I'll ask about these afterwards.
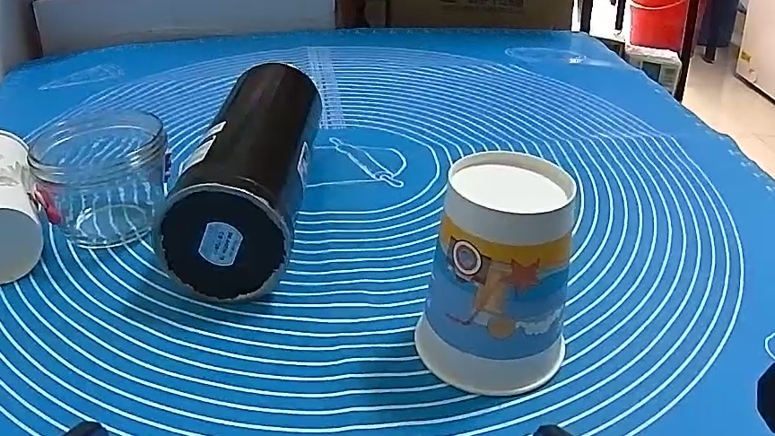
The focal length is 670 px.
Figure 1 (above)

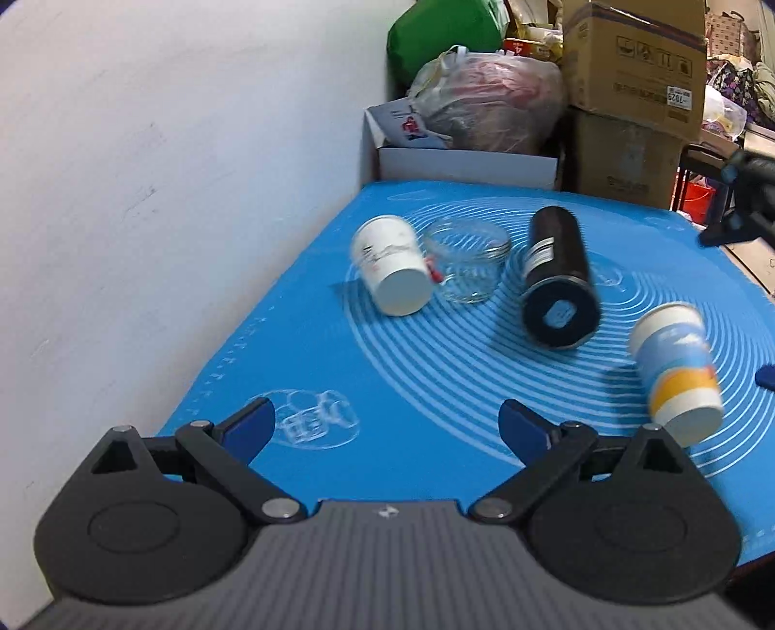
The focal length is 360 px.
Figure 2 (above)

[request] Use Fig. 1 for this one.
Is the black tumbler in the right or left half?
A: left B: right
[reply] A
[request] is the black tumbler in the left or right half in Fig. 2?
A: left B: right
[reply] B
